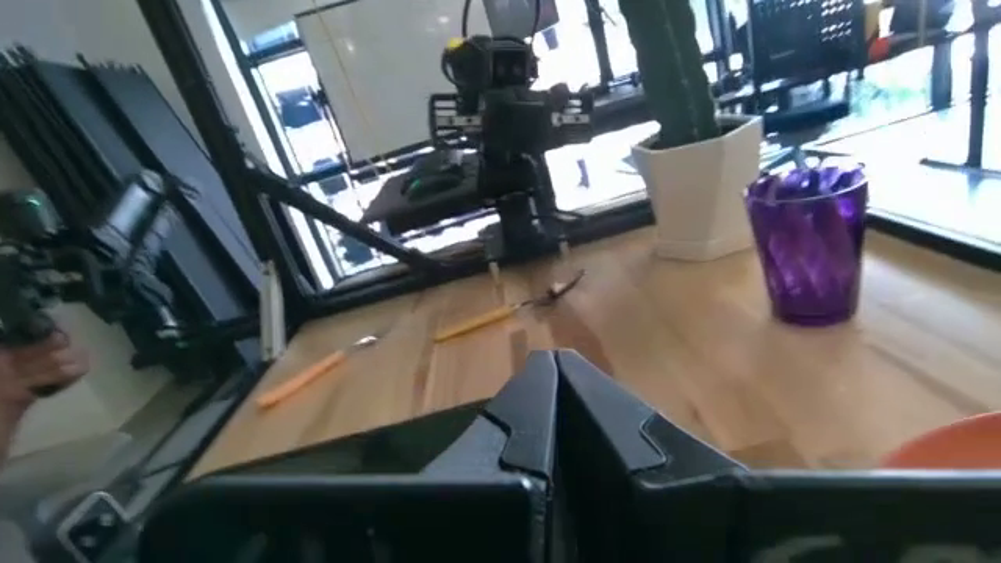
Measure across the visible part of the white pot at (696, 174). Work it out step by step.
True size ≈ 11.6 cm
Edges: (651, 203), (755, 177)
Size in the image = √((755 − 651)² + (203 − 177)²) = 107 px
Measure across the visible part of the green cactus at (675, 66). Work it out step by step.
True size ≈ 6.7 cm
Edges: (640, 75), (701, 61)
Size in the image = √((701 − 640)² + (75 − 61)²) = 63 px
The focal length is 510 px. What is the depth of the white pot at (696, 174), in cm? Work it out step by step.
Distance from the camera = focal length × true size / size in the image = 510 × 11.6 / 107 = 55.3 cm
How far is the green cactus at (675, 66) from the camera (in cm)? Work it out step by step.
Distance from the camera = focal length × true size / size in the image = 510 × 6.7 / 63 = 54.2 cm
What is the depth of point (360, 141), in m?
3.410
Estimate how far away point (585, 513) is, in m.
0.079
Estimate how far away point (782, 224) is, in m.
0.392
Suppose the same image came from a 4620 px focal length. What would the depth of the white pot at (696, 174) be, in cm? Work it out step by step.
Distance from the camera = focal length × true size / size in the image = 4620 × 11.6 / 107 = 500.9 cm
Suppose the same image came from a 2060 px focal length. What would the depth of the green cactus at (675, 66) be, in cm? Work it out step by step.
Distance from the camera = focal length × true size / size in the image = 2060 × 6.7 / 63 = 219.1 cm
